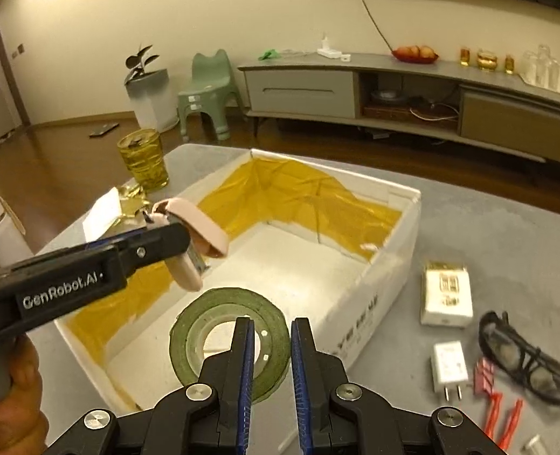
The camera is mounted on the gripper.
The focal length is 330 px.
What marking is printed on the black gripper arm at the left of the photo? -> White lettering reading "GenRobot.AI"
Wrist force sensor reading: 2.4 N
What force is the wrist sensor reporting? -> The wrist sensor is reporting a force of 2.4 N.
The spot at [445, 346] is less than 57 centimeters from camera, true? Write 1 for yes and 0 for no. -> 1
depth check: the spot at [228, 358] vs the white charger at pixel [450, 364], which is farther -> the white charger at pixel [450, 364]
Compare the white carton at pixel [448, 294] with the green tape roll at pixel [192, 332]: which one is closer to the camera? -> the green tape roll
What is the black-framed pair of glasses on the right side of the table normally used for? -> Glasses are normally worn over the eyes to help a person see or to protect their eyes.
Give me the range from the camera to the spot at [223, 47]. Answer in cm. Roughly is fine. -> 194 centimeters
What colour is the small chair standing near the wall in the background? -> The small chair is green.
